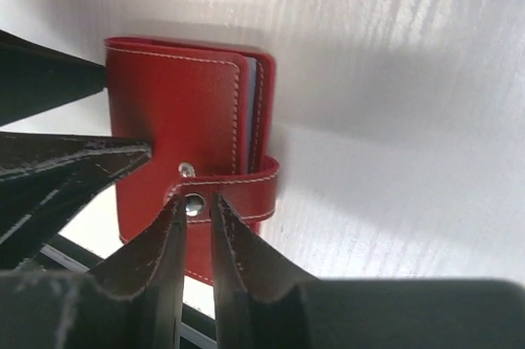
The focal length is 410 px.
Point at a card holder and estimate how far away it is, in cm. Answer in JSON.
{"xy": [197, 100], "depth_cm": 17.0}
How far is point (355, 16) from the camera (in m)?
0.135
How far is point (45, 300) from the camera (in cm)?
3.3
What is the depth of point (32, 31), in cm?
22.3
